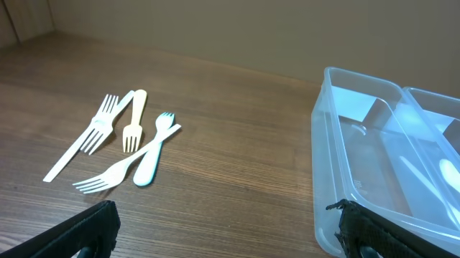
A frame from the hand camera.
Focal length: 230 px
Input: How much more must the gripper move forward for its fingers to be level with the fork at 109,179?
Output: about 15.3 centimeters
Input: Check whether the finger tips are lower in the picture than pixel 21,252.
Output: no
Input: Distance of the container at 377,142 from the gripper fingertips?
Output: about 43.0 centimeters
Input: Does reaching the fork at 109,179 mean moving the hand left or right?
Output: left
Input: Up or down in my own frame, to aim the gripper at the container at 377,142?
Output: down
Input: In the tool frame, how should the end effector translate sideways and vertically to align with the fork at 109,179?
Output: left by 14.5 centimeters and down by 10.5 centimeters
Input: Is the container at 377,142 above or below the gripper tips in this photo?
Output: above
